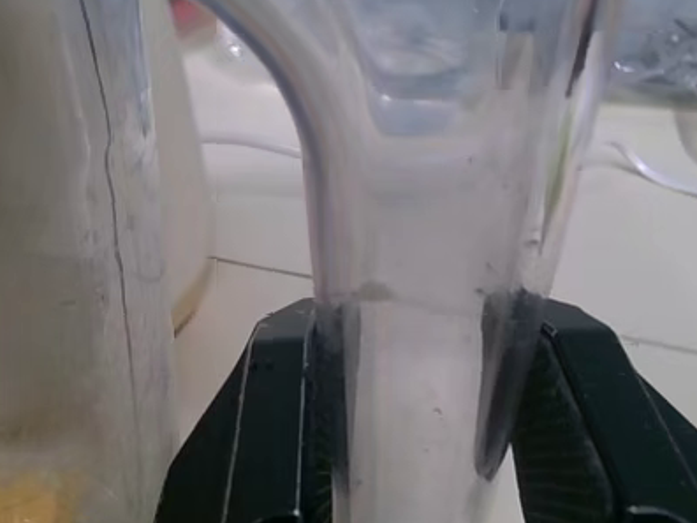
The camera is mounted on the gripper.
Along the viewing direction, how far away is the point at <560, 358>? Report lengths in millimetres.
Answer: 74
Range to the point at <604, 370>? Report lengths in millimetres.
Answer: 72
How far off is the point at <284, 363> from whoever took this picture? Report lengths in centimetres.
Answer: 7.4
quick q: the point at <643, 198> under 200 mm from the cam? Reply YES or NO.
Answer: NO
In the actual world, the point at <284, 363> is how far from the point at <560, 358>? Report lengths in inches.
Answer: 1.2
